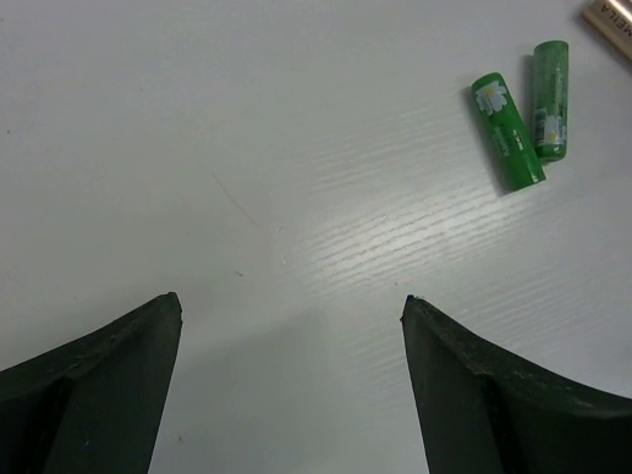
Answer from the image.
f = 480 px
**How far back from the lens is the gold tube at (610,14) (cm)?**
I'd estimate 28.1 cm.

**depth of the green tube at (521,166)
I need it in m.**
Around 0.270 m.

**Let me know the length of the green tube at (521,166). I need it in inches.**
I'd say 2.6 in.

